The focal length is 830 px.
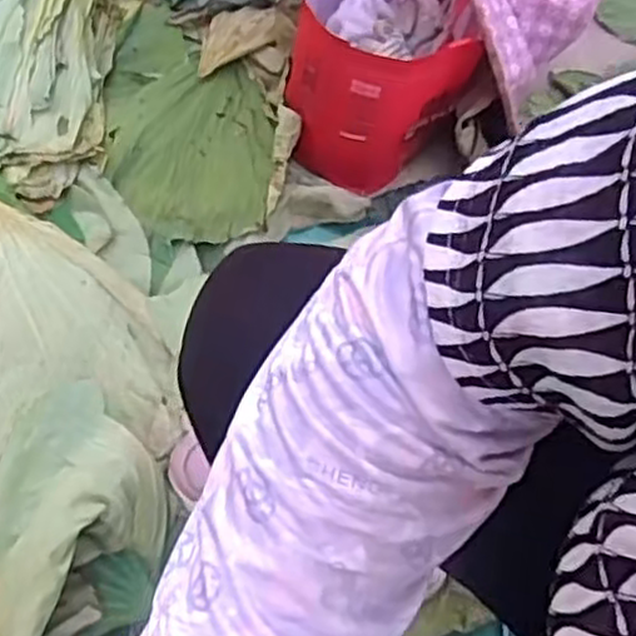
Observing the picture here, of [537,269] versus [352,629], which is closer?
[537,269]

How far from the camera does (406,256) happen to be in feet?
0.978

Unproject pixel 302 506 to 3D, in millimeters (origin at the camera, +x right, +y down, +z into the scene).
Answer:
(-7, 62, 301)

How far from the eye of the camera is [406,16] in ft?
2.882

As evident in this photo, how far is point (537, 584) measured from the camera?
15.92 inches

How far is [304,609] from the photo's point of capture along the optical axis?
0.304 m

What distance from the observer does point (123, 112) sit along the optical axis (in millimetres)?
922

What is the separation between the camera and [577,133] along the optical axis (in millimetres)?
242

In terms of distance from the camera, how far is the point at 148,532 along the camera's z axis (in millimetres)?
723

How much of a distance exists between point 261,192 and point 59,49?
29.7 centimetres

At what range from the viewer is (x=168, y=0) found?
3.424 feet

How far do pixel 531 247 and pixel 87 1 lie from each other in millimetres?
849

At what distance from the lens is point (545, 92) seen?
99.3 centimetres

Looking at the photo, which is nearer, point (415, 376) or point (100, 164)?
point (415, 376)

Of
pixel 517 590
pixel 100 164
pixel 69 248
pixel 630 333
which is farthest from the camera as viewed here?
pixel 100 164

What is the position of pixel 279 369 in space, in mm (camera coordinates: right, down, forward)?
(-15, 18, 314)

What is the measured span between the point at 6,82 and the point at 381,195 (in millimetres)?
449

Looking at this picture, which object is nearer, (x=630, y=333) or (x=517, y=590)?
(x=630, y=333)

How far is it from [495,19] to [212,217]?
34.7 cm

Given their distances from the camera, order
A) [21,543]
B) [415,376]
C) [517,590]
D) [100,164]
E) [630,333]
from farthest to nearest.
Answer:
[100,164] → [21,543] → [517,590] → [415,376] → [630,333]

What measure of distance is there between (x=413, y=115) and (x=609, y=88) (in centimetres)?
61.1

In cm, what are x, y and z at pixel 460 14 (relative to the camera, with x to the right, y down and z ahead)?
(14.5, -30.9, 82.2)

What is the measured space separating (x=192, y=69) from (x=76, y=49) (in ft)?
0.481
